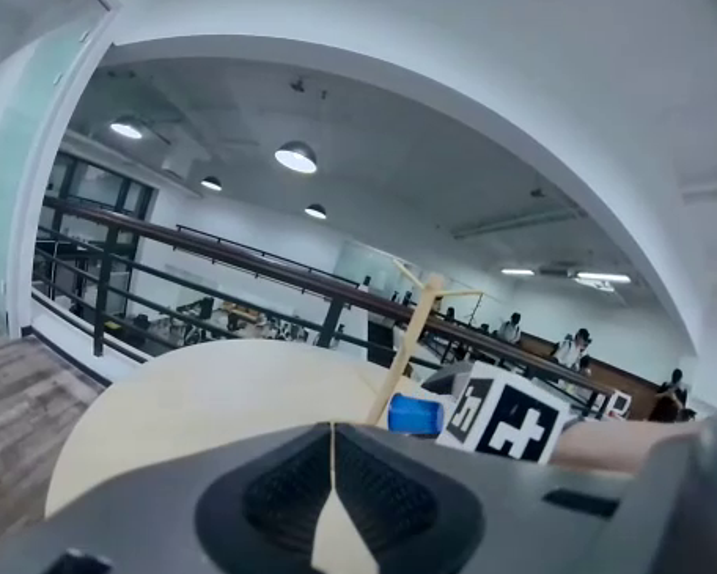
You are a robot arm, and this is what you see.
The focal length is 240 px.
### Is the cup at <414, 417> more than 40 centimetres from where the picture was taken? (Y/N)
N

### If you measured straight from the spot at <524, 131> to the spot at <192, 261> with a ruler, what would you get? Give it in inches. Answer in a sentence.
The real-world distance between the spot at <524, 131> and the spot at <192, 261> is approximately 286.9 inches.

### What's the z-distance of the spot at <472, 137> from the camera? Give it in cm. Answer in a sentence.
Measured from the camera, the spot at <472, 137> is 298.2 centimetres away.

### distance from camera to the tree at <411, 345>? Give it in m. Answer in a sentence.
Along the camera's viewing axis, the tree at <411, 345> is 0.368 metres out.

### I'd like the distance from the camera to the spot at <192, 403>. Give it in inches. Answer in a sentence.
In camera coordinates, the spot at <192, 403> has a depth of 12.6 inches.

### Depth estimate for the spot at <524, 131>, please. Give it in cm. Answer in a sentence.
Looking through the camera, the spot at <524, 131> is about 108.8 centimetres away.

